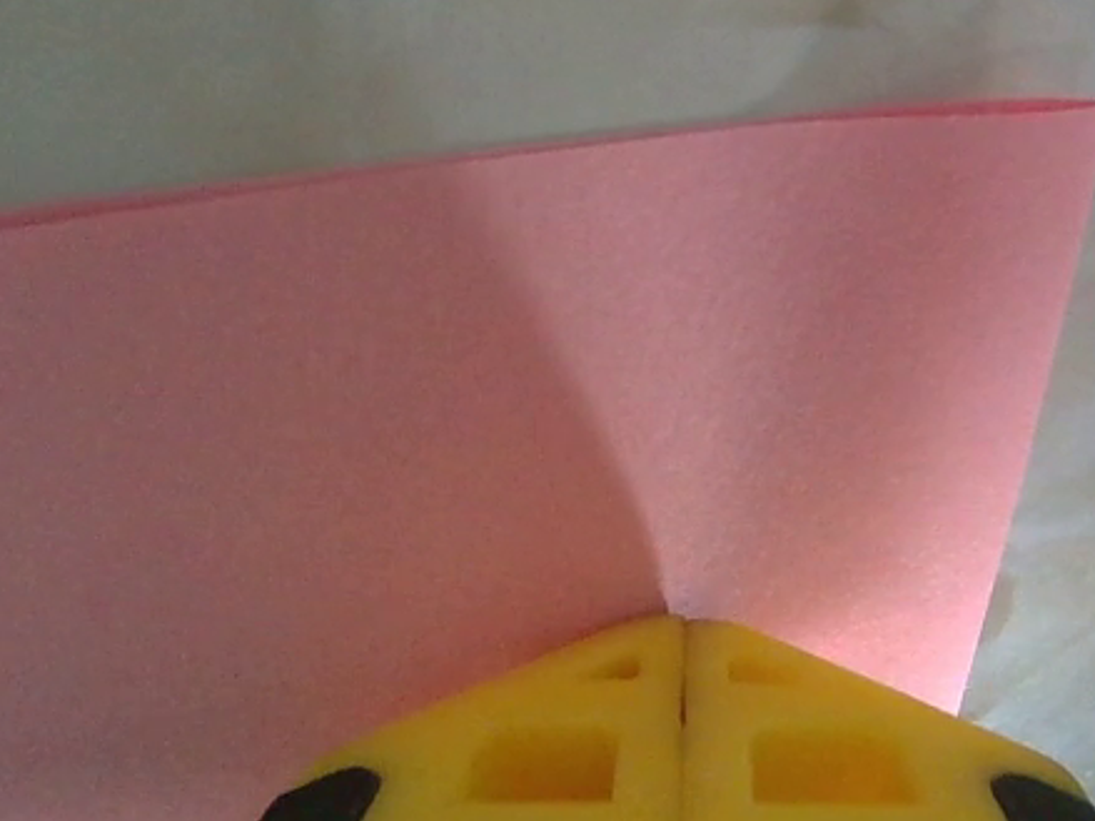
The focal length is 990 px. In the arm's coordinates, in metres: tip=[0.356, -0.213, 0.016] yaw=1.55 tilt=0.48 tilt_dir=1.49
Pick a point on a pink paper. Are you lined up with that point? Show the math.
Pink paper: pixel (270, 462)
Spot straight below the gripper: (680, 661)
Error right in the picture ≈ -0.032 m
Error up in the picture ≈ 0.034 m
Picture right, in the arm's axes = (cos(yaw), sin(yaw)) = (cos(1.55), sin(1.55)) = (0.021, 1.000)
Picture up, in the arm's axes = (-sin(yaw), cos(yaw)) = (-1.000, 0.021)
Move = error right × picture right + error up × picture up = -0.032 × (0.021, 1.000) + 0.034 × (-1.000, 0.021) = (-0.035, -0.031) m
Goal = tip + move = (0.356, -0.213) + (-0.035, -0.031) = (0.321, -0.244) m
Length of the move = √((-0.035)² + (-0.031)²) = 0.047 m
Lined up (within 0.02 m)? 0.047 ≥ 0.02, so no
